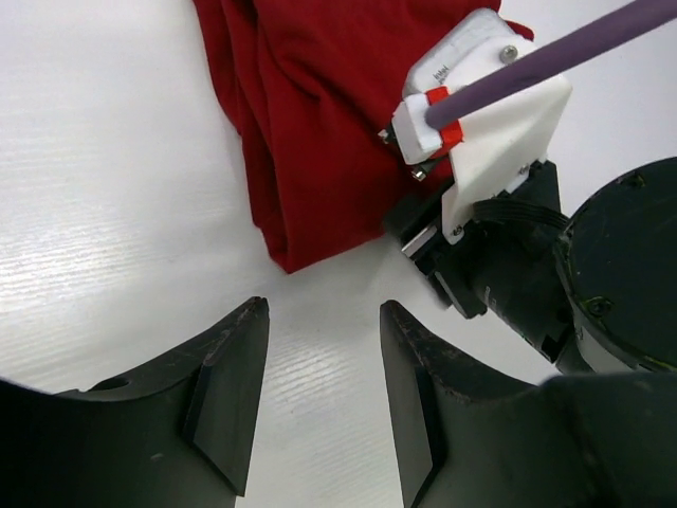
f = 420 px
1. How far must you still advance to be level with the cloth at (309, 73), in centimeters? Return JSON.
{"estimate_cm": 15}
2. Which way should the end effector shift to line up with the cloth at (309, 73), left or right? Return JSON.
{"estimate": "left"}
